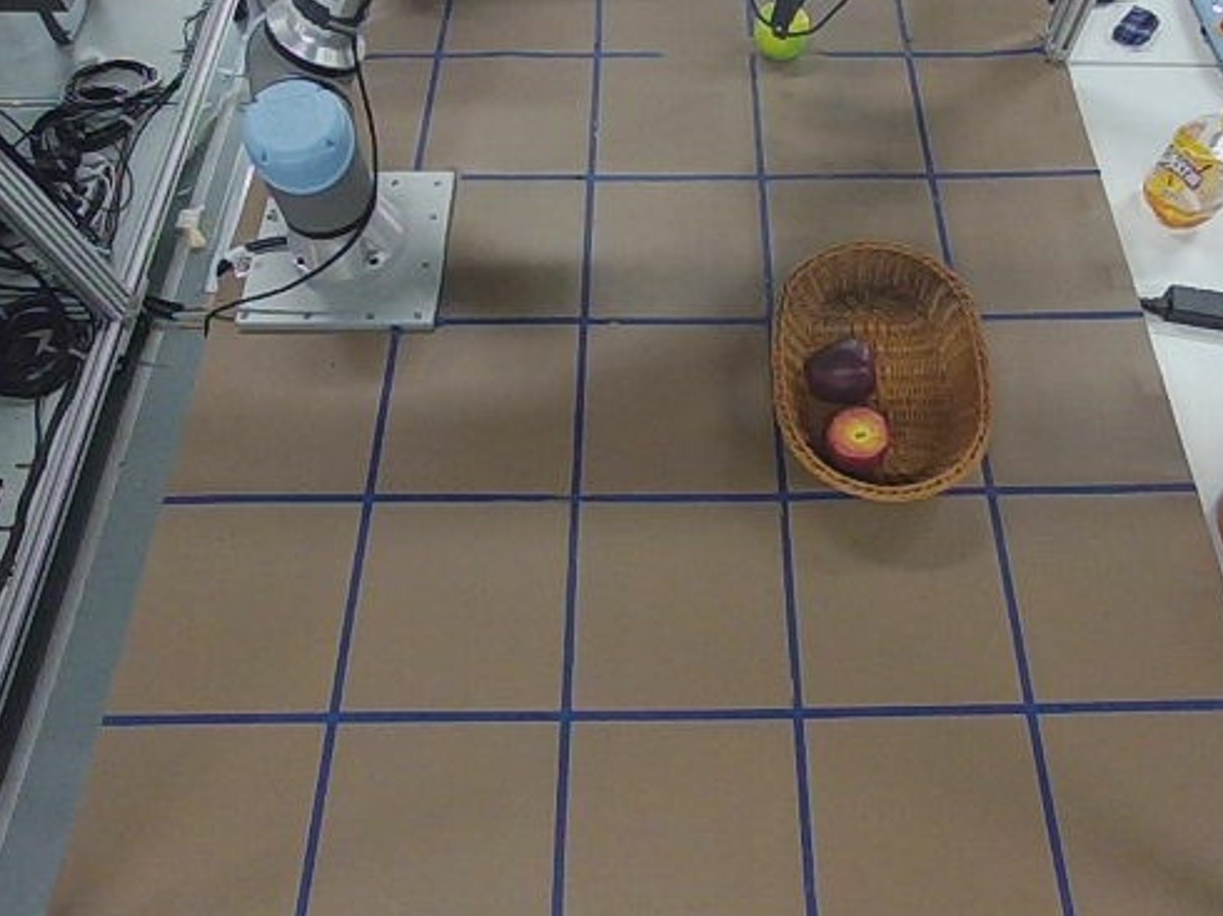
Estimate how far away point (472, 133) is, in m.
1.338
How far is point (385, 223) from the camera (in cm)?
116.0
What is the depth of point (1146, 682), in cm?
95.5
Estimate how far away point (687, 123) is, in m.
1.351
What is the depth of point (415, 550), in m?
1.033
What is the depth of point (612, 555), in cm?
102.9
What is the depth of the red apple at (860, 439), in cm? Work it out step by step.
Actual size ~ 7.1 cm
Opposite edges: (827, 439), (892, 439)
Size in the image = 892 - 827 = 65 px
Focal length ~ 920 px
Distance from the camera = focal length * actual size / size in the image = 920 * 7.1 / 65 = 100.5 cm
